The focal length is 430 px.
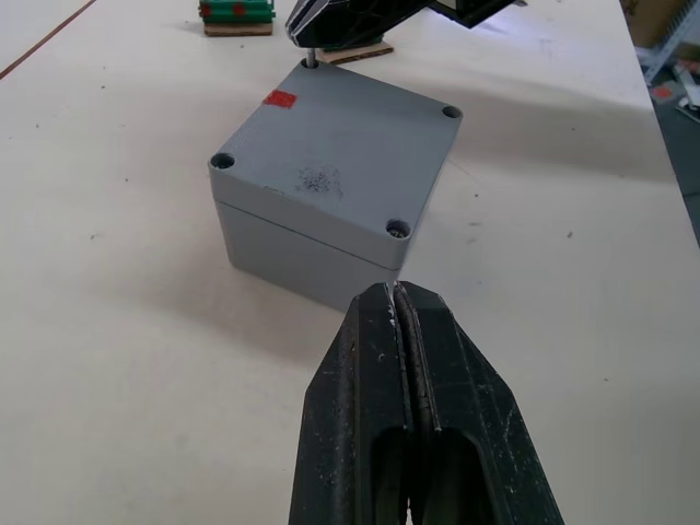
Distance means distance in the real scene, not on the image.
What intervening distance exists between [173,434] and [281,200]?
0.089 meters

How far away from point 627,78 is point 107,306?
1.250ft

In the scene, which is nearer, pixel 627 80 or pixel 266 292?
pixel 266 292

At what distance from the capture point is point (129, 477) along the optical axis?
139mm

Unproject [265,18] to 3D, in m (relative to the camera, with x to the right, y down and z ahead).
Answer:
(-0.054, -0.155, 0.273)

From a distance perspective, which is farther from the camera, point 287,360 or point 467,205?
point 467,205

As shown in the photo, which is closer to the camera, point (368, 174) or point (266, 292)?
point (368, 174)

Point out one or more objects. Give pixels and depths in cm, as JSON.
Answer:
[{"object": "screw", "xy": [311, 61], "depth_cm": 17.7}]

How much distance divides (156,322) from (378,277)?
9.2 centimetres

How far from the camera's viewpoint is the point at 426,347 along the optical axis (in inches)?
2.71

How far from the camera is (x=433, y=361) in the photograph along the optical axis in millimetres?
66

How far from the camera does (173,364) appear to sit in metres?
0.162

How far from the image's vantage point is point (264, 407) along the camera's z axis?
0.514 ft

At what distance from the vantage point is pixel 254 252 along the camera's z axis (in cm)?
16.6

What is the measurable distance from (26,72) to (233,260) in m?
0.181

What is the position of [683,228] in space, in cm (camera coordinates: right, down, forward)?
(18.9, -1.9, 24.0)

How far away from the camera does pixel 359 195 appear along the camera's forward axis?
0.139 m

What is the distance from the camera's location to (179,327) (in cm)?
17.1
